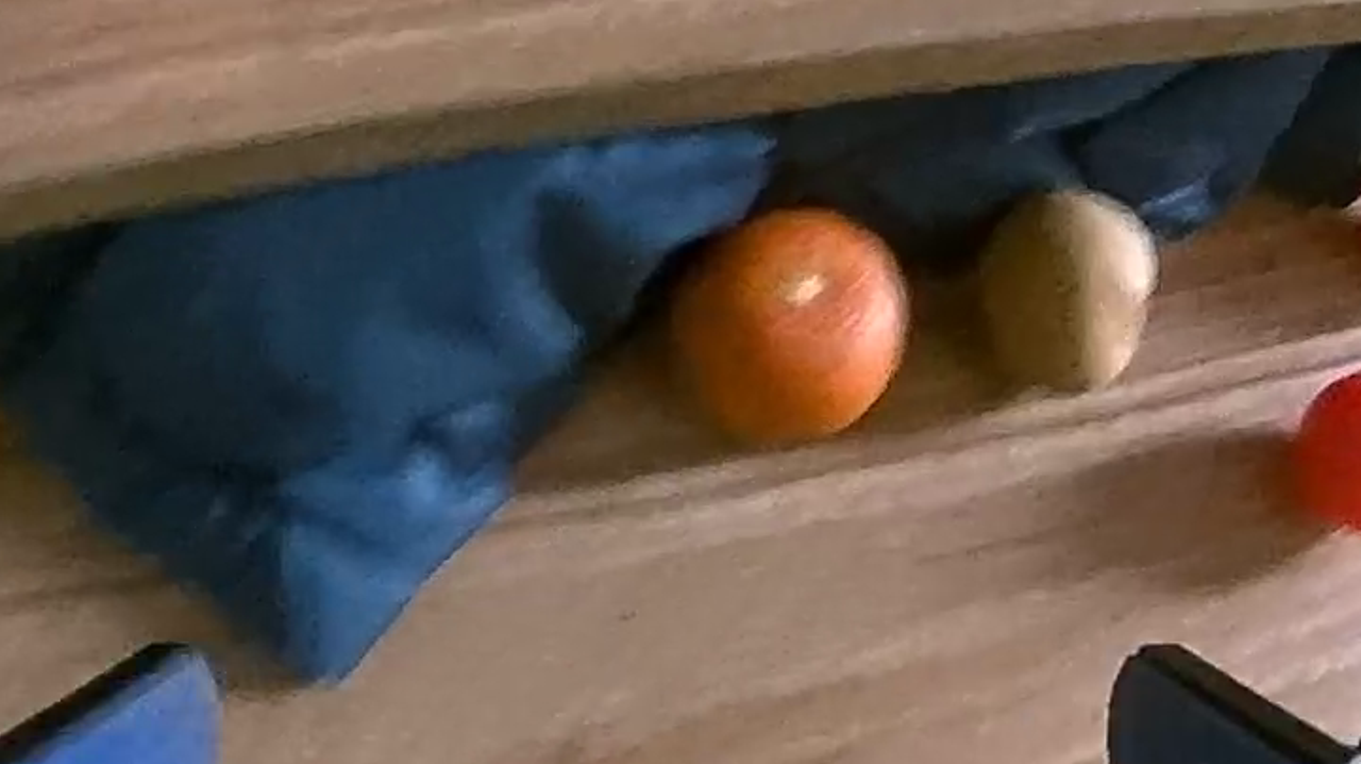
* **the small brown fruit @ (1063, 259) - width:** 2.6 cm
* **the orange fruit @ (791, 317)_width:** 3.4 cm
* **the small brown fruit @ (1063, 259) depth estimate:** 19.6 cm
